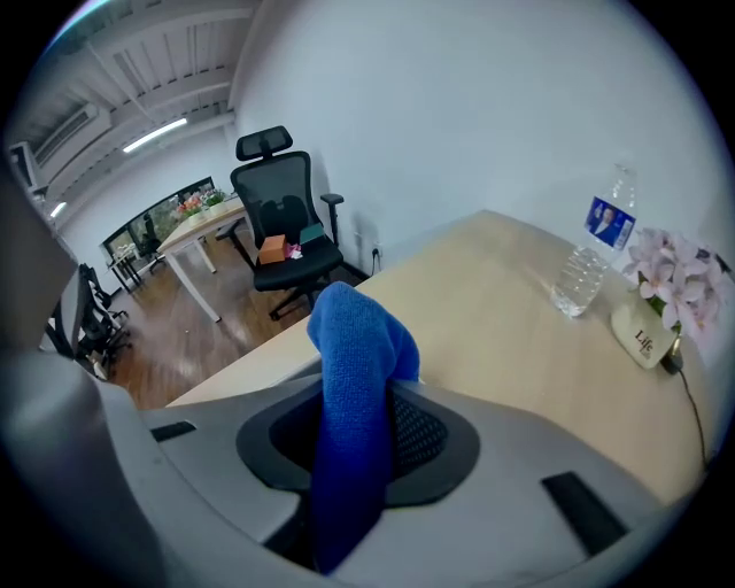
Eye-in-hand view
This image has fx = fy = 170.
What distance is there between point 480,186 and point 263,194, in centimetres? 116.6 centimetres
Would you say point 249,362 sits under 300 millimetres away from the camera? yes
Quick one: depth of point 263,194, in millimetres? 939 millimetres
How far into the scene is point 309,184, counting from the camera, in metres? 1.015 metres
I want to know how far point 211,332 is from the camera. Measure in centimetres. 114.0 centimetres
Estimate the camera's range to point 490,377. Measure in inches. 5.2 inches
